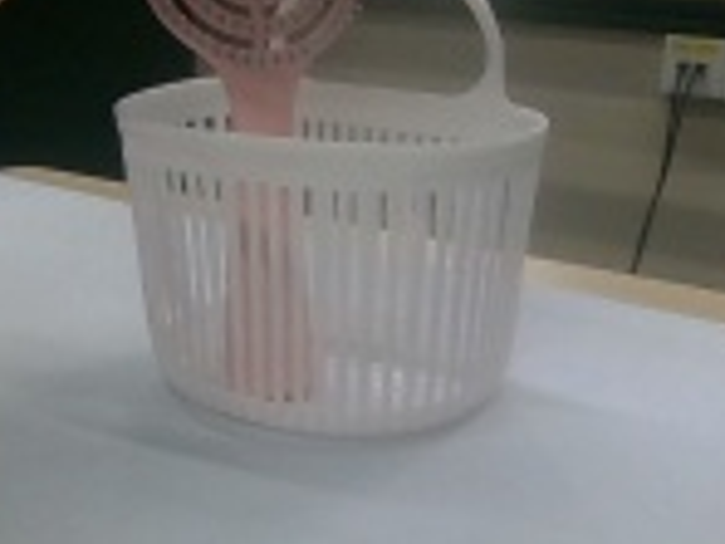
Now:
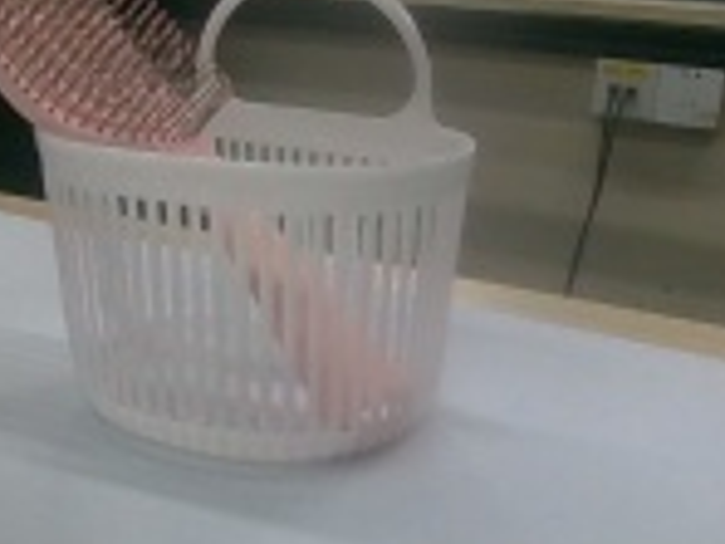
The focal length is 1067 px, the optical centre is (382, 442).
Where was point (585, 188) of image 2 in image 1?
[653, 166]
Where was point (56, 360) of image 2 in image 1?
[134, 336]
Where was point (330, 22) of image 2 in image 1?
[405, 2]
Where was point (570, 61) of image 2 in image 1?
[639, 37]
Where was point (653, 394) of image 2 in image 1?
[723, 373]
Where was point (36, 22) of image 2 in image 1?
moved
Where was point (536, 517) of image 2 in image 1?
[604, 493]
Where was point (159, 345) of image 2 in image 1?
[234, 322]
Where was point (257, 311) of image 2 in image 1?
[330, 288]
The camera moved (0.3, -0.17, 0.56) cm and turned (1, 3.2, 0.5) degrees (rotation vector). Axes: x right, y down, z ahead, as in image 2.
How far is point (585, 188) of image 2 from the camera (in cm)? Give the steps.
In image 1: (653, 166)
Lens distortion: small
Without the rotation = (653, 166) rotated by (-1, -3.2, -0.5) degrees = (587, 187)
Disparity in x = 587 - 585 = 2 px, too small to triangulate
Depth by eye: about 153.0 cm
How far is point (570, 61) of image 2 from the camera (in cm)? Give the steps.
In image 1: (639, 37)
Lens distortion: small
Without the rotation = (639, 37) rotated by (-1, -3.2, -0.5) degrees = (572, 61)
Disparity in x = 572 - 570 = 2 px, too small to triangulate
Depth by eye: about 146.6 cm
